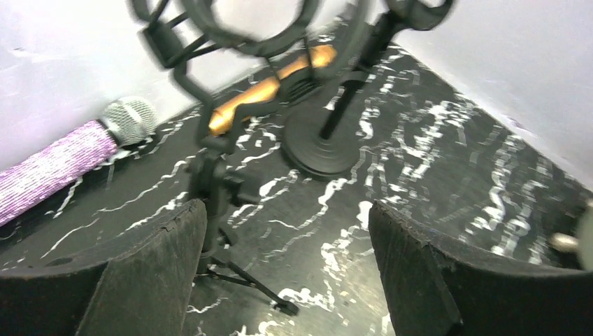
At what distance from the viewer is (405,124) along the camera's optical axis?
477 mm

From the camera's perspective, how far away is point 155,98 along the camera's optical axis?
1.207 ft

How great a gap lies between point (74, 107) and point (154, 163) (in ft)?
0.304

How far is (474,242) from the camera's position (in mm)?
395

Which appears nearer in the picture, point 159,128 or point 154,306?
point 154,306

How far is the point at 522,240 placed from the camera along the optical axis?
1.369 ft

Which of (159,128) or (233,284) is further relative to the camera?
(159,128)

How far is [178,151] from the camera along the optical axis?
0.358 m

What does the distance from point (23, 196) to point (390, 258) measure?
0.318 metres

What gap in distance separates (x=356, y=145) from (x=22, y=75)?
35.1cm

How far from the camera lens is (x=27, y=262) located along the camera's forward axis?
0.267 meters

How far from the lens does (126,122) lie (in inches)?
12.44

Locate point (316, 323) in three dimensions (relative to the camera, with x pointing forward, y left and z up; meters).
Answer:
(0.300, -0.025, -0.151)

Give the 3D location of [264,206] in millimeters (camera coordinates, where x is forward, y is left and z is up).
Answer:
(349, 30, -40)

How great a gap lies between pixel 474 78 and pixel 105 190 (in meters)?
0.613

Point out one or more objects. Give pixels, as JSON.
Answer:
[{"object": "small black tripod", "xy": [217, 189]}]

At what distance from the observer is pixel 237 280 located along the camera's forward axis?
0.286m
